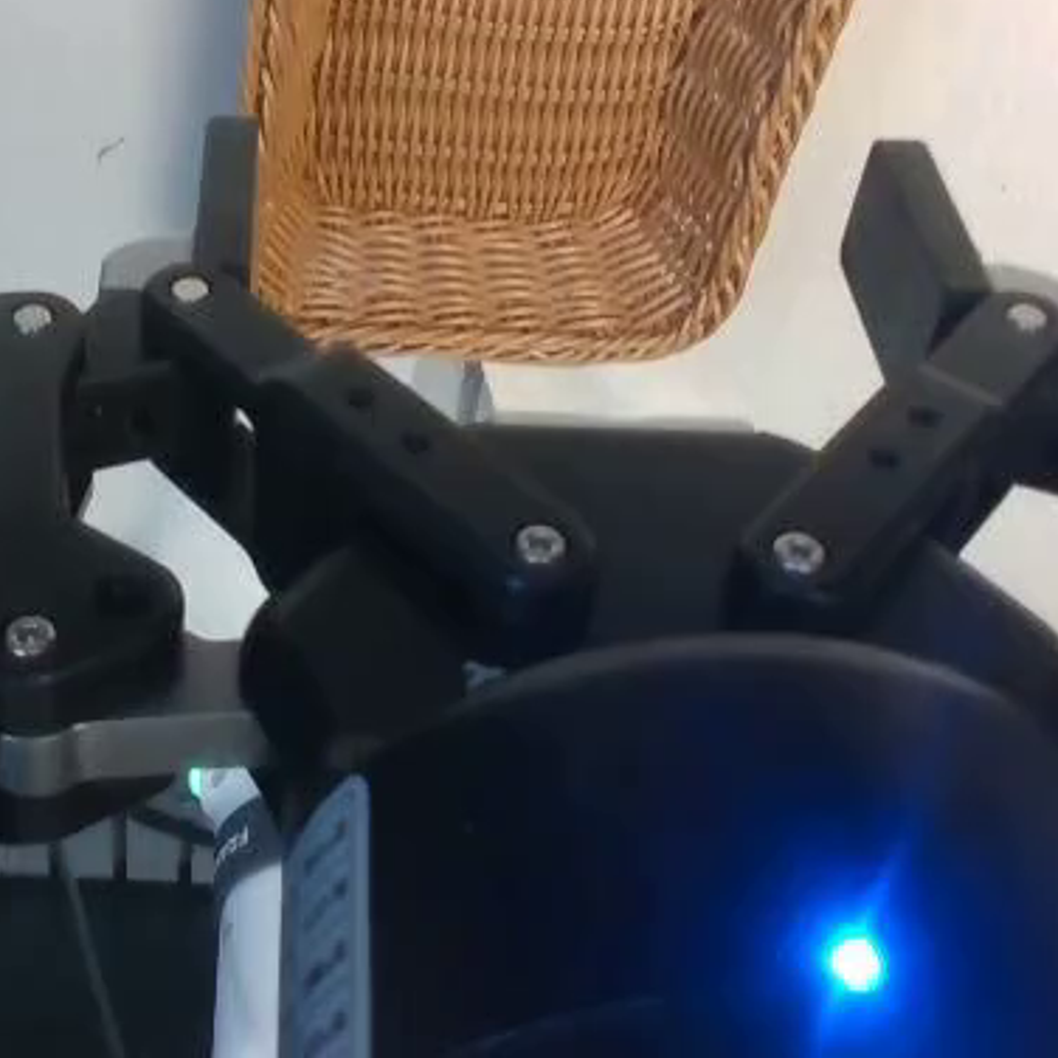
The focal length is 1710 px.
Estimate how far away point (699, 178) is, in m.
0.622
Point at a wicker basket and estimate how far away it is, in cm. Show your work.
Pixel: (558, 18)
Edges: (254, 36), (839, 36)
Apparent size = 839 - 254 = 585 px
True size ≈ 18.7 cm
Distance from the camera = focal length × true size / apparent size = 1710 × 18.7 / 585 = 54.7 cm
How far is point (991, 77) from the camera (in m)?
0.631
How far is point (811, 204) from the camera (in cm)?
67.4
